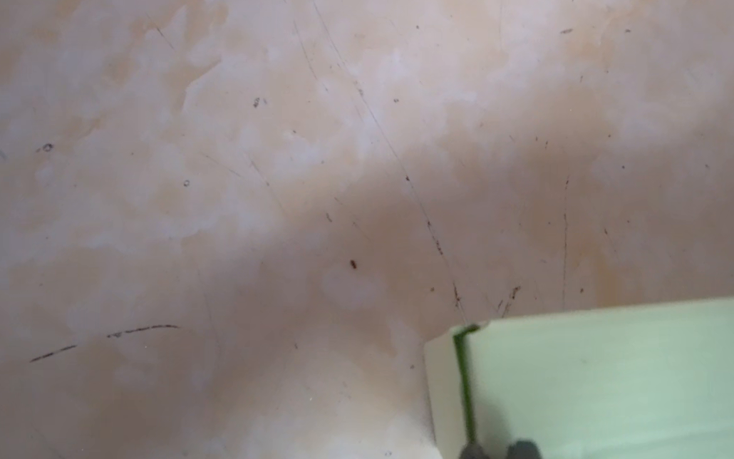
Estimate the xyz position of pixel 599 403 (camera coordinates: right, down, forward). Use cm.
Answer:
(5.1, 3.6, 9.8)

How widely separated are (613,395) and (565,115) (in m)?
0.15

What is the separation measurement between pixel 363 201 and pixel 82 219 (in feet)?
0.34

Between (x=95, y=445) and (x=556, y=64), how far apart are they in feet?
0.77

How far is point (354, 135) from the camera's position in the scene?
0.22 metres

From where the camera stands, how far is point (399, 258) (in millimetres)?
209

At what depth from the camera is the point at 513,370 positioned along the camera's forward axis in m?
0.10

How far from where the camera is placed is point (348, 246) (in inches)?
8.33

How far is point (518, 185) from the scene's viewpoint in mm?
211

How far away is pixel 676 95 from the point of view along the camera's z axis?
21.2 cm

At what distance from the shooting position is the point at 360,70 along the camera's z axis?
0.23m

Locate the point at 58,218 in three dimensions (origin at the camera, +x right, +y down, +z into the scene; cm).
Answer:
(-11.1, -0.5, 22.2)

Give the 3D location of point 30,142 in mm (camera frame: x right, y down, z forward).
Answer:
(-124, -33, 227)

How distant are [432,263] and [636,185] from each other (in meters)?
0.10

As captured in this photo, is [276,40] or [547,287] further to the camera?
[276,40]

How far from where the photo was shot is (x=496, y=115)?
0.22m

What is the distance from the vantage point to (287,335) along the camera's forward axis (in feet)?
0.68

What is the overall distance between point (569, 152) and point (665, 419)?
14.0 cm

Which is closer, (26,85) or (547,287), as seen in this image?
(547,287)

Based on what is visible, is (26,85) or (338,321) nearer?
(338,321)

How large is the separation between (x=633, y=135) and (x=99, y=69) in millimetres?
236
